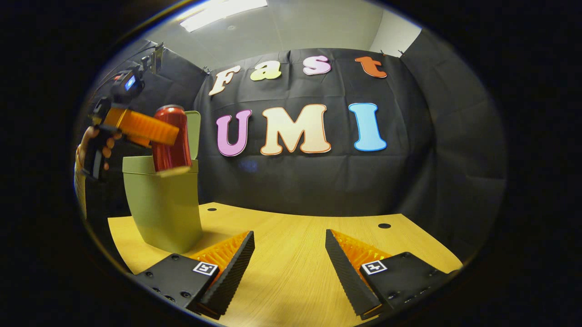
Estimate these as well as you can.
What's the distance from my viewpoint to the counter at column 291, row 254? Give it in mm.
About 323 millimetres

How far back from the lens is the spot at pixel column 246, row 177? Give it in mm.
About 852 millimetres

Where along the depth axis is the spot at pixel column 407, row 124, counting from the camera? Give it in mm.
About 575 millimetres

So how far is the counter at column 291, row 254 from the spot at pixel column 269, row 96? Give it in mm.
About 975 millimetres

